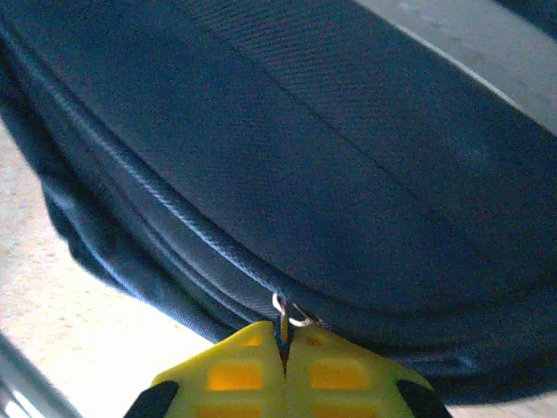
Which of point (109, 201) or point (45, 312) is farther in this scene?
point (45, 312)

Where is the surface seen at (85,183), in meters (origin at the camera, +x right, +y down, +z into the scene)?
(-0.098, -0.013, 0.176)

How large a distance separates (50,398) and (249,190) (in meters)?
0.320

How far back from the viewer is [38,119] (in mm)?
180

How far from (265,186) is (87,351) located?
0.800ft

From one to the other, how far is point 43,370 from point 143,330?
0.486ft

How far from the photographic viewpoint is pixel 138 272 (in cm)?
16.9

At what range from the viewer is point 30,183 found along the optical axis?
0.933 ft

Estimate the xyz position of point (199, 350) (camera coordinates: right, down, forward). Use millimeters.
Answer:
(-50, 90, 220)

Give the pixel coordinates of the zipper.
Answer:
[173,218]

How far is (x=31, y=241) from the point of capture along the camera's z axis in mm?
295

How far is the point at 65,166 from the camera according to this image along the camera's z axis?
0.585ft

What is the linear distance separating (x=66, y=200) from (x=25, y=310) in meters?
0.208

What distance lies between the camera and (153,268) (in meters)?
0.171

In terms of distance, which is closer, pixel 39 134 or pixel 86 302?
pixel 39 134

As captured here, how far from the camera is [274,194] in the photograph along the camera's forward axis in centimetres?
12.6

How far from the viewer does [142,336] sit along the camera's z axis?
24.4 centimetres

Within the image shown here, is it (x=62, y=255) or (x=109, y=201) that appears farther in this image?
(x=62, y=255)
